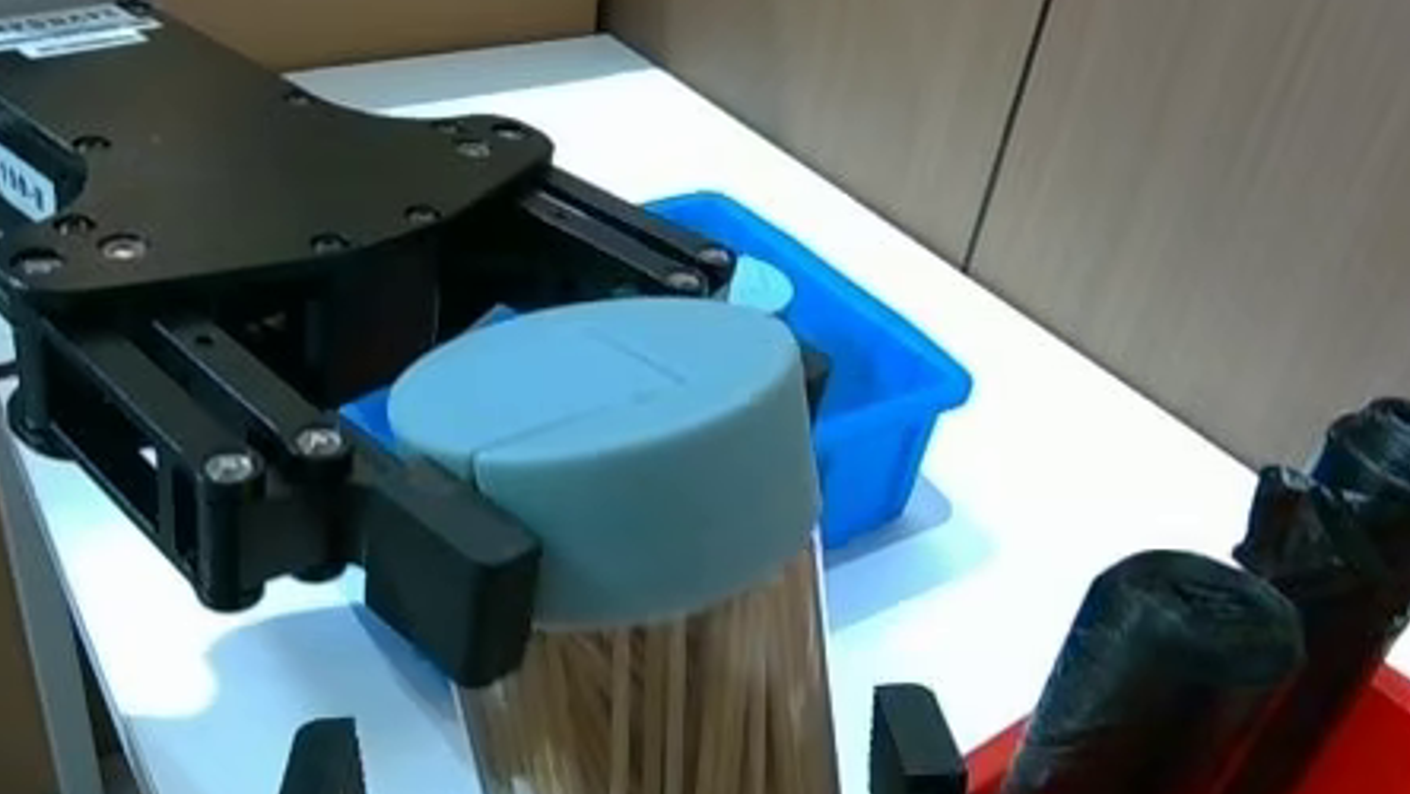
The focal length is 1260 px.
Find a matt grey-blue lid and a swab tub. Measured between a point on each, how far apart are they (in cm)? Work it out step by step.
Matt grey-blue lid: pixel (611, 446), depth ~ 12.8 cm
Swab tub: pixel (655, 760), depth ~ 14.1 cm
Gap in the image plane ~ 3.7 cm
Depth gap = 14.1 - 12.8 = 1.3 cm
Straight-line distance = sqrt(gap in the image plane**2 + depth gap**2) = sqrt(3.7**2 + 1.3**2) = 3.9 cm
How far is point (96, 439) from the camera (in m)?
0.148
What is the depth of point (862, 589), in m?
0.497
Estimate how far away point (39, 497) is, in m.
0.490
